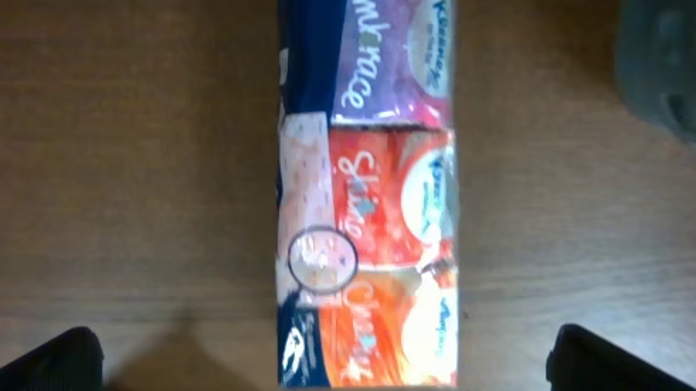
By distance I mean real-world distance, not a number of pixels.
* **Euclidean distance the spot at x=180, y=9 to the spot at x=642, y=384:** 8.4 inches.
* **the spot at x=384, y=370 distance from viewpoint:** 7.2 inches.
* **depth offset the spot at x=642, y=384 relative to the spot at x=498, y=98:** -6.0 inches.
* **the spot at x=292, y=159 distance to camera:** 6.6 inches.
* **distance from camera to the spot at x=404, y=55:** 6.2 inches.
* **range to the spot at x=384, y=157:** 6.5 inches.
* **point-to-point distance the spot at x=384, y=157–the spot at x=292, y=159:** 1.3 inches.
